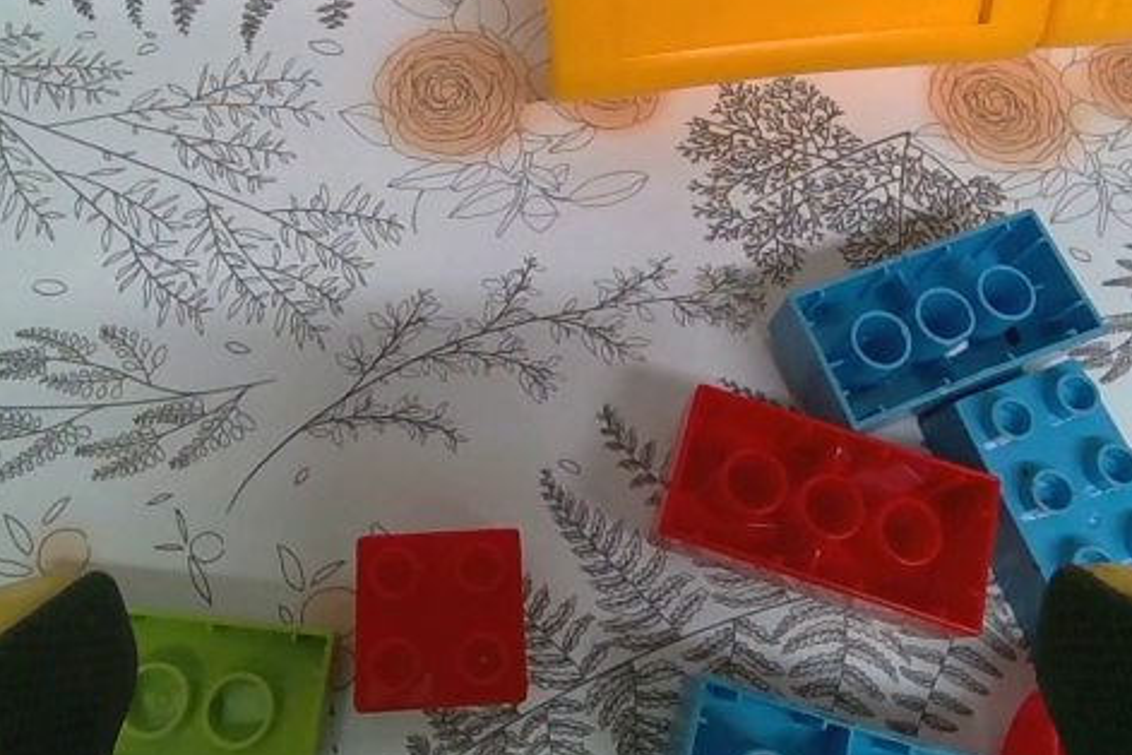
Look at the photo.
Question: If this photo were rotated a quarter turn anticlockwise, which part would the lime lego seen at x=219, y=712 end up in, bottom or top?
Answer: bottom

Question: If this photo were rotated a quarter turn counterclockwise, would the longer red lego seen at x=832, y=508 end up below or above the small red lego seen at x=436, y=619?
Answer: above

Question: If objects are stored in an array ordered by image column, with index 0 at the left, which gets the last index: the small red lego seen at x=436, y=619 or the lime lego seen at x=219, y=712?
Answer: the small red lego

Question: If this image were displayed mirrored, would the longer red lego seen at x=832, y=508 show up on the left or right half?
Answer: left

Question: Trimming the image upward from its lower edge, which of the lime lego seen at x=219, y=712 or the longer red lego seen at x=832, y=508 is the last to be trimmed off?
Answer: the longer red lego

